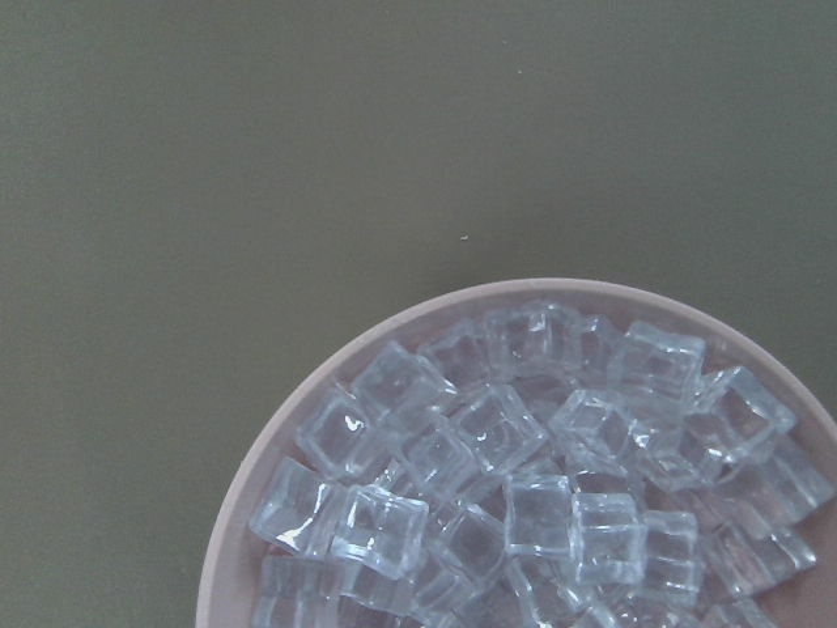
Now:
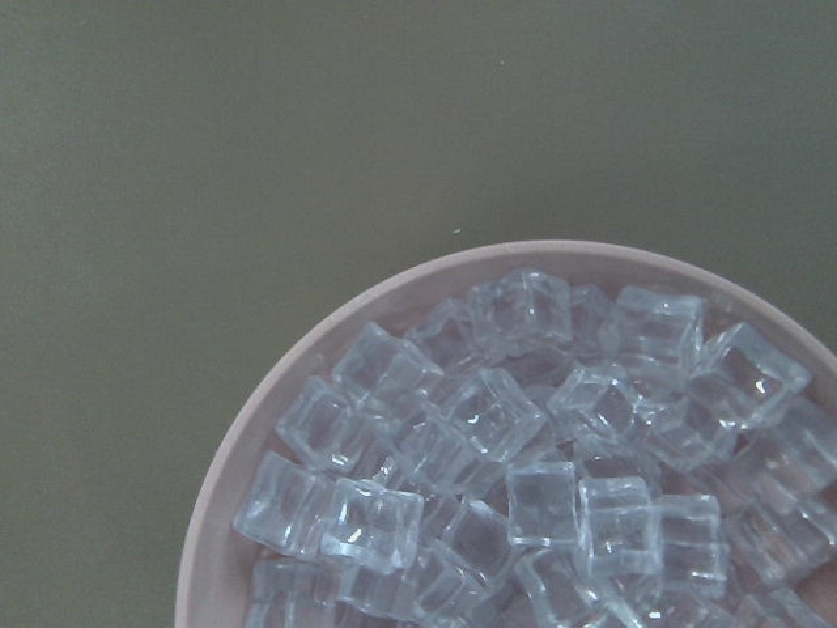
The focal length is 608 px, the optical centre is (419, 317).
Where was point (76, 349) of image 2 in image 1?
[77, 329]
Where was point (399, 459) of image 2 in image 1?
[407, 468]
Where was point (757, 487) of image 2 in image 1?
[735, 511]
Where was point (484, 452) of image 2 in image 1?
[490, 468]
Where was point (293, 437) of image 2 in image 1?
[310, 445]
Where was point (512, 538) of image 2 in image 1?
[508, 545]
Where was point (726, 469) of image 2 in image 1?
[708, 492]
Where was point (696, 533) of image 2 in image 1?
[676, 549]
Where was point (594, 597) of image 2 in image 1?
[578, 601]
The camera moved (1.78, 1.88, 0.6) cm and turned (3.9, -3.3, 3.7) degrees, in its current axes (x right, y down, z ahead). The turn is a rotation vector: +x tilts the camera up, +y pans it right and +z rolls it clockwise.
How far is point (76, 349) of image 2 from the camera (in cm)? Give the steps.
Match in image 1: (77, 329)
Lens distortion: small
With the camera's turn undone = (77, 329) rotated by (-3.9, 3.3, -3.7) degrees = (123, 390)
Shift in x = 123 - 76 = 47 px
Pixels from centre = 123 - 419 = -296 px
Depth = (focal length * move right - pixels from centre * move ahead) / shift = (608 * 1.78 - (-296) * 0.6) / 47 = (1082.24 - (-177.6)) / 47 = 1259.84 / 47 = 26.8 cm
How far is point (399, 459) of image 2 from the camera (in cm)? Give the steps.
Match in image 1: (407, 468)
Lens distortion: small
With the camera's turn undone = (407, 468) rotated by (-3.9, 3.3, -3.7) degrees = (453, 512)
Shift in x = 453 - 399 = 54 px
Pixels from centre = 453 - 419 = 34 px
Depth = (focal length * move right - pixels from centre * move ahead) / shift = (608 * 1.78 - 34 * 0.6) / 54 = (1082.24 - 20.4) / 54 = 1061.84 / 54 = 19.7 cm
